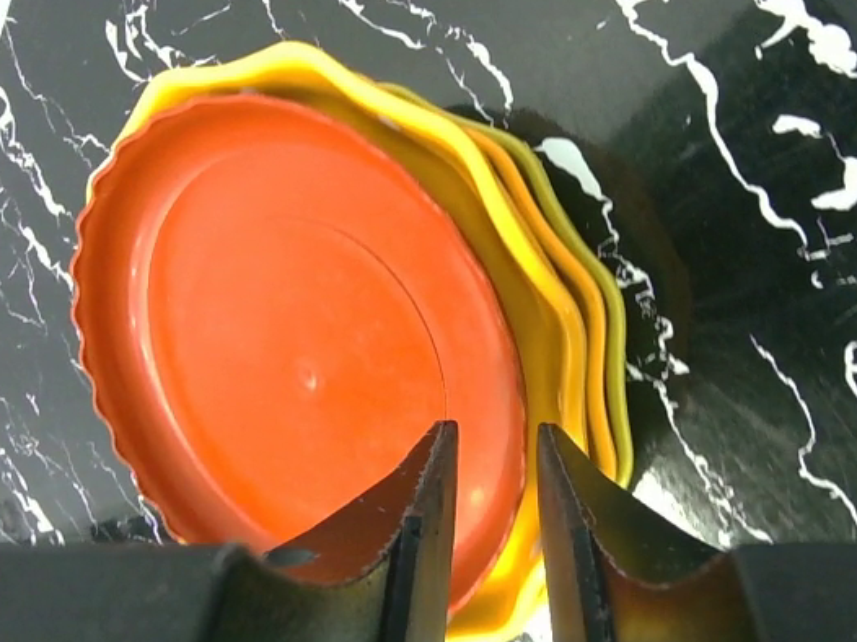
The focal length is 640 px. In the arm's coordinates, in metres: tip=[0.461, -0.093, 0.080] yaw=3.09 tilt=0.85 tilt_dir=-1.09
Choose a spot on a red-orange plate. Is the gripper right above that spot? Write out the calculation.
Red-orange plate: pixel (285, 310)
Spot straight below the gripper: (521, 423)
Gap right in the image ~ -0.092 m
Gap up in the image ~ 0.023 m
Image right, in the arm's axes = (cos(yaw), sin(yaw)) = (cos(3.09), sin(3.09)) = (-0.999, 0.052)
Image up, in the arm's axes = (-sin(yaw), cos(yaw)) = (-0.052, -0.999)
Move = gap right * image right + gap up * image up = -0.092 * (-0.999, 0.052) + 0.023 * (-0.052, -0.999) = (0.091, -0.028) m
Target = tip + move = (0.461, -0.093) + (0.091, -0.028) = (0.552, -0.121) m
Distance to move = sqrt(0.091**2 + (-0.028)**2) = 0.095 m
Lined up (within 0.02 m)? 0.095 >= 0.02, so no
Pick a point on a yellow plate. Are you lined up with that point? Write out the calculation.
Yellow plate: pixel (426, 142)
Spot straight below the gripper: (521, 423)
Gap right in the image ~ -0.022 m
Gap up in the image ~ 0.069 m
Image right, in the arm's axes = (cos(yaw), sin(yaw)) = (cos(3.09), sin(3.09)) = (-0.999, 0.052)
Image up, in the arm's axes = (-sin(yaw), cos(yaw)) = (-0.052, -0.999)
Move = gap right * image right + gap up * image up = -0.022 * (-0.999, 0.052) + 0.069 * (-0.052, -0.999) = (0.018, -0.070) m
Target = tip + move = (0.461, -0.093) + (0.018, -0.070) = (0.479, -0.163) m
Distance to move = sqrt(0.018**2 + (-0.070)**2) = 0.072 m
Lined up (within 0.02 m)? 0.072 >= 0.02, so no
